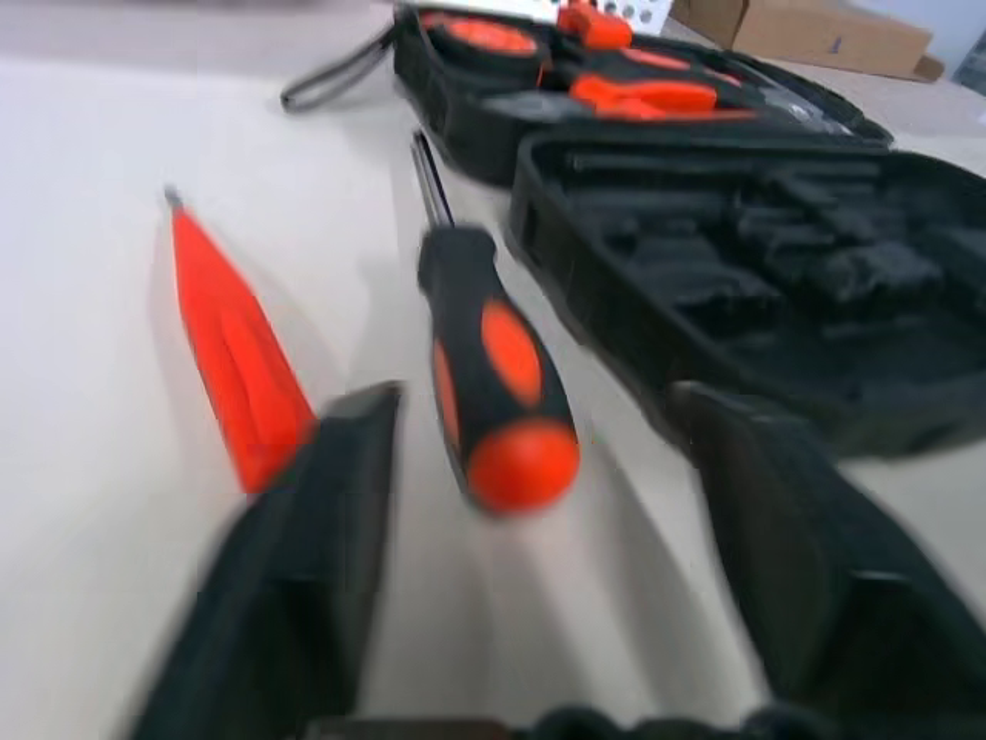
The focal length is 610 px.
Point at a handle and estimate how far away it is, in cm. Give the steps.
Pixel: (498, 384)
Endpoints: (433, 382), (546, 350)
Size in pixels = √((546 − 433)² + (382 − 350)²) = 117 px
Physical size ≈ 2.6 cm
Depth = focal length × physical size ÷ size in pixels = 610 × 2.6 ÷ 117 = 13.6 cm
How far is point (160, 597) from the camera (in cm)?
9.9
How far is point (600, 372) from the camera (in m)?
0.166
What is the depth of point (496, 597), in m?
0.111
